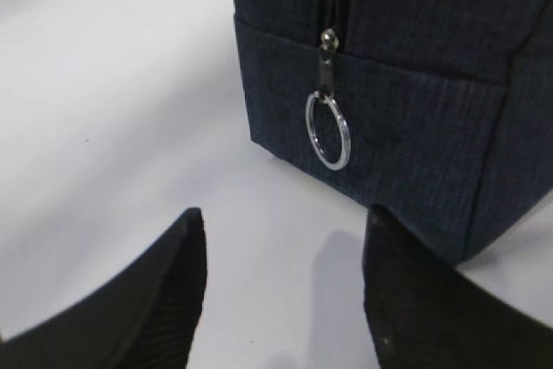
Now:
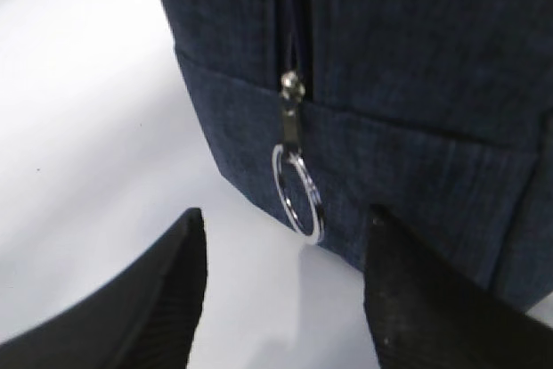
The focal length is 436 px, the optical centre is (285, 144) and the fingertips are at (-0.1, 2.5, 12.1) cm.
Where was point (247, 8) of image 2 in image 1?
out of view
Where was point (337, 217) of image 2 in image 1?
[354, 157]
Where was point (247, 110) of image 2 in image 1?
[290, 65]
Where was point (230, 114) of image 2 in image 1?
[274, 71]
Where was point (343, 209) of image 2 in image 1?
[359, 150]
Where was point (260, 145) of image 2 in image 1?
[297, 97]
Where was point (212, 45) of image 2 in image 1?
[267, 11]
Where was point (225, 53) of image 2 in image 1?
[277, 16]
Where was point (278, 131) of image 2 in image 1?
[314, 81]
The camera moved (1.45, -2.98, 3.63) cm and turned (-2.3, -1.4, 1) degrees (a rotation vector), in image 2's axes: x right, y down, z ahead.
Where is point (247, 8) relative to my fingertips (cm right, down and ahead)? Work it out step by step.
Match in image 1: out of view, so can't triangulate
Depth by eye ≈ 10.4 cm
Right of the camera = (x − centre x) × depth / focal length = (247 − 285) × 10.4 / 436 = -0.9 cm
Down from the camera = (y − centre y) × depth / focal length = (8 − 144) × 10.4 / 436 = -3.2 cm
From the fingertips = (right, down, depth) − fingertips = (-0.9, -3.2, 10.4) − (-0.1, 2.5, 12.1) = (-0.8, -5.7, -1.7) cm
Between the fingers? no
